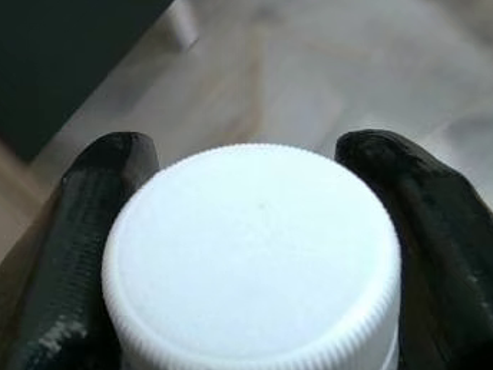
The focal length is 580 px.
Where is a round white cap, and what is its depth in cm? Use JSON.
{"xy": [251, 260], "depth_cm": 5.9}
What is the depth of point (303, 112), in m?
0.889
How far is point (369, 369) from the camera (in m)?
0.059
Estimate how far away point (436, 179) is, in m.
0.069
